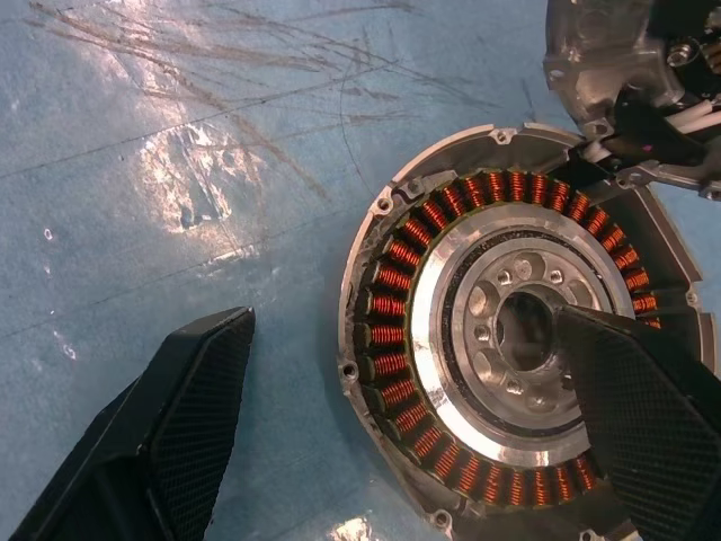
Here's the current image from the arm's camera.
How far into the scene is the point at [225, 436], counting from the camera? A rough figure will do. Use a full sentence.
The point at [225, 436] appears at a camera distance of 3 inches.
How far is the point at [284, 293] from where the picture was taken? A rough figure will do. Use a full sentence.
The camera sees the point at [284, 293] at a depth of 5 inches.
Estimate the distance from the camera to the point at [167, 184]. A rough figure will do. Use a full sentence.
From where the picture was taken, the point at [167, 184] is about 4 inches away.
The point at [223, 249] and the point at [156, 405]: which one is nearer to the camera? Use a full sentence.
In the depth comparison of the point at [223, 249] and the point at [156, 405], the closer one is the point at [156, 405].
